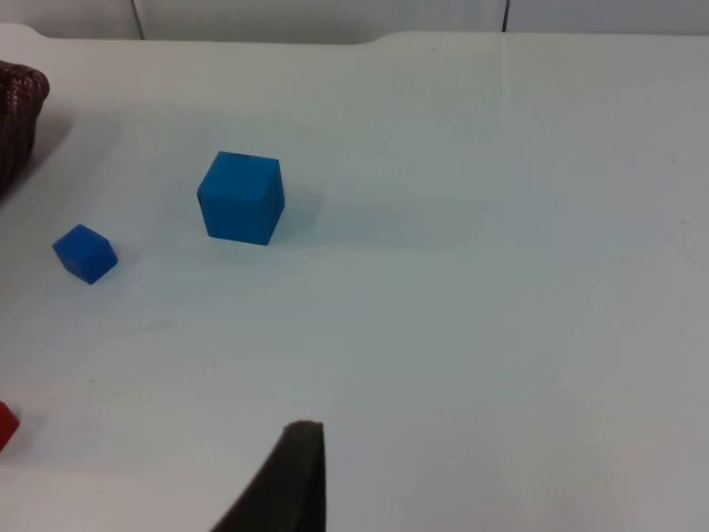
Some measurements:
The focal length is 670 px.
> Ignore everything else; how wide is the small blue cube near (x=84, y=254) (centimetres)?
approx. 3.7 cm
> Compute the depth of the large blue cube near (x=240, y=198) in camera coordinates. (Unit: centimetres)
approx. 49.6 cm
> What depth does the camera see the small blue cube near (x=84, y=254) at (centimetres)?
approx. 49.6 cm
